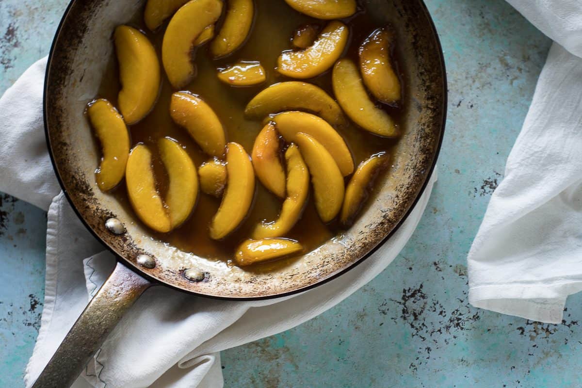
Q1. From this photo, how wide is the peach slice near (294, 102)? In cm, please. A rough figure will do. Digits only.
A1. 2

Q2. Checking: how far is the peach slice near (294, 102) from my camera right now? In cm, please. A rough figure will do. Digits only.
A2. 58

